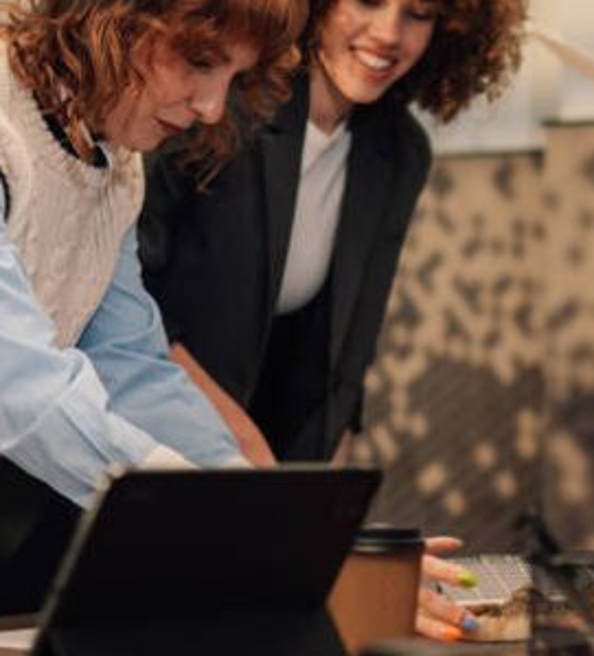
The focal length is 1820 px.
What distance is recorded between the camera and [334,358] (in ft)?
7.60

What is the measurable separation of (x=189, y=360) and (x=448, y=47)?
0.54m

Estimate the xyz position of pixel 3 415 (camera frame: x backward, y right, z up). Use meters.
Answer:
(-1.37, -0.22, -0.06)

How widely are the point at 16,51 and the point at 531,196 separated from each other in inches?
123

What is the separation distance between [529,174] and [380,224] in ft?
7.61

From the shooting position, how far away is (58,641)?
825 mm

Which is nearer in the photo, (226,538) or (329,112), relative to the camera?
(226,538)

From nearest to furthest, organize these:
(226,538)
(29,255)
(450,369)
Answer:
1. (226,538)
2. (29,255)
3. (450,369)

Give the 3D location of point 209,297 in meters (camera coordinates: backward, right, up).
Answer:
(-2.17, -0.10, 0.04)

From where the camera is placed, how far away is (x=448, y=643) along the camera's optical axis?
4.22 ft

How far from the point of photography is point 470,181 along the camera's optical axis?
4.65 metres

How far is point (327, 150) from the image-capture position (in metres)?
2.34

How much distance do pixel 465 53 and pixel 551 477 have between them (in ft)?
7.79

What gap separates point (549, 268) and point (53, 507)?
292cm

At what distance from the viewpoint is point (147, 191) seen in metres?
2.16

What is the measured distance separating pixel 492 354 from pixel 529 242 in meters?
0.30

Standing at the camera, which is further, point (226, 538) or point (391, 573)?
point (391, 573)

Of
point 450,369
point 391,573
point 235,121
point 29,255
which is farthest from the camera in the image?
point 450,369

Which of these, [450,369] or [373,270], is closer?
[373,270]

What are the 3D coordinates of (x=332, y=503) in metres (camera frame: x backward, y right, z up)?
(-0.93, 0.02, -0.09)

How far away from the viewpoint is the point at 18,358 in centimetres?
137

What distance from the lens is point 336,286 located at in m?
2.31

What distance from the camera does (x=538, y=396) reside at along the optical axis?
4.63 metres
